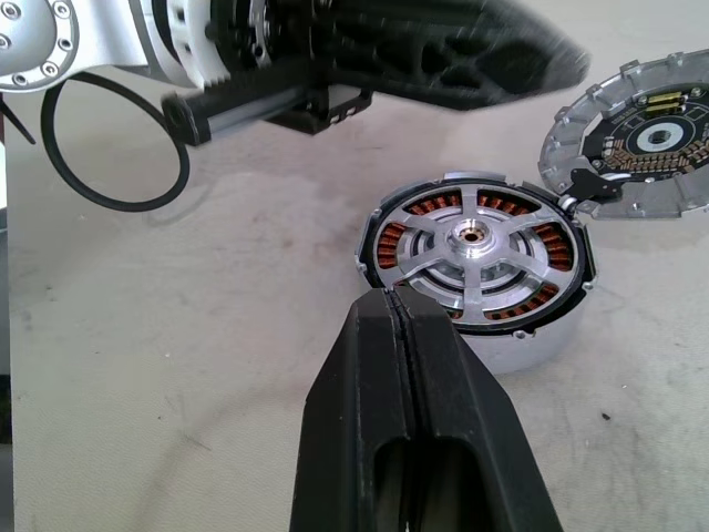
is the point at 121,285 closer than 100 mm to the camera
no
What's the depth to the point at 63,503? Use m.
about 0.154 m
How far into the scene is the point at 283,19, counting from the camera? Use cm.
about 13.4 cm
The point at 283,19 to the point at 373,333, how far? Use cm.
about 10.9 cm
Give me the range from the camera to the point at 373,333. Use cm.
about 7.4 cm
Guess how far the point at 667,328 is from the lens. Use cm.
about 16.3 cm
